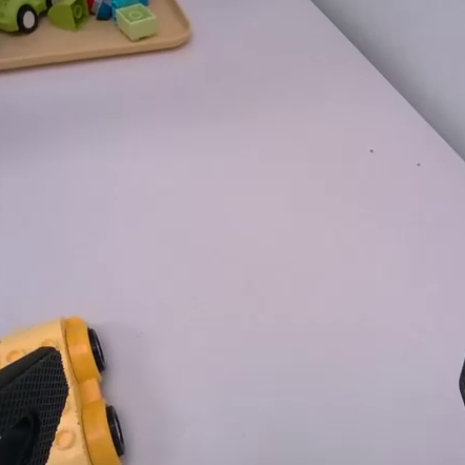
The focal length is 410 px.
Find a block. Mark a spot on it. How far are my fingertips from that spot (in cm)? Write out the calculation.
Where the fingertips would meet: pixel (262, 368), depth ≈ 9.5 cm
Block: pixel (137, 22), depth ≈ 44.1 cm
Forward = object depth − fingertip depth = 44.1 − 9.5 = 34.6 cm
Right of the fingertips ≈ -13.2 cm
Down from the fingertips ≈ -24.4 cm
Distance = √(forward² + right² + down²) = √(34.6² + (-13.2)² + (-24.4)²) = 44.3 cm
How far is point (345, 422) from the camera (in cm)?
25.5
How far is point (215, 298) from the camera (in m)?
0.293
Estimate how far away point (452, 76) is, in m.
0.431
